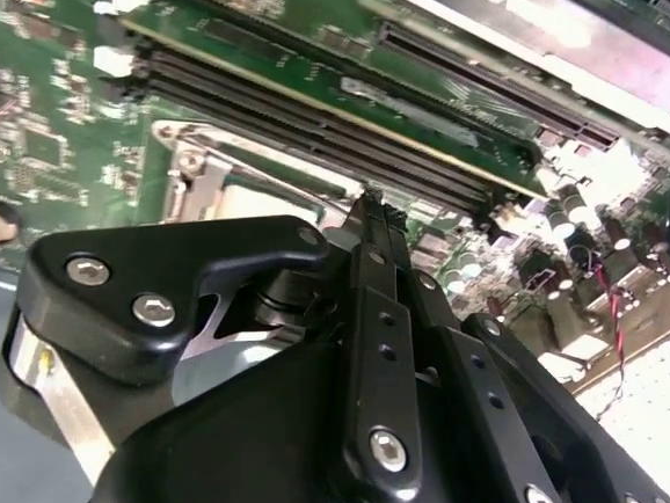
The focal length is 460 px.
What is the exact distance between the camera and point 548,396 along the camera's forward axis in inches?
3.79

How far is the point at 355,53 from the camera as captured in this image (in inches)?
5.91

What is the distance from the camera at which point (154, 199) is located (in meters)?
0.197

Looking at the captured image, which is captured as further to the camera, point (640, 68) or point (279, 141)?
point (279, 141)

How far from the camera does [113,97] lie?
14.7 cm

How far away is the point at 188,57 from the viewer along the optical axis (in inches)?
5.97

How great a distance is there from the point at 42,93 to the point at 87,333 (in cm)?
14.1

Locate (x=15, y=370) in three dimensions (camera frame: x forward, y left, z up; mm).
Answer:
(78, 54, -20)

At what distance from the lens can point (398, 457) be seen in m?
0.062

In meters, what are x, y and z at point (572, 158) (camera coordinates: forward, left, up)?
(0.171, -0.089, 0.035)

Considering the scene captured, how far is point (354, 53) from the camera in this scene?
0.493 ft

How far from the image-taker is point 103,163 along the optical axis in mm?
187

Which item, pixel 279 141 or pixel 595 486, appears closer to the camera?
pixel 595 486

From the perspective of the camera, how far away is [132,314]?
6.9 centimetres

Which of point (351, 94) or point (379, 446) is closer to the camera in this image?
point (379, 446)

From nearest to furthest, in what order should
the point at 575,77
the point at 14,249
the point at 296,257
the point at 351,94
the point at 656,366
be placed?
the point at 575,77 → the point at 296,257 → the point at 351,94 → the point at 14,249 → the point at 656,366

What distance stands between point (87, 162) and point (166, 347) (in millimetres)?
149

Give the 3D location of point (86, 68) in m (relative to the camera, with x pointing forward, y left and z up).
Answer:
(0.160, 0.087, 0.064)

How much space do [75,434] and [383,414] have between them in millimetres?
47

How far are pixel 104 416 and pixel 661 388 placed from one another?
363 millimetres

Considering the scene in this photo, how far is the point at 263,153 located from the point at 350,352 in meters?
0.115

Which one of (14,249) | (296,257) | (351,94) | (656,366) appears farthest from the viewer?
(656,366)

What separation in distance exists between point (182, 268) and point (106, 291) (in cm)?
1.5
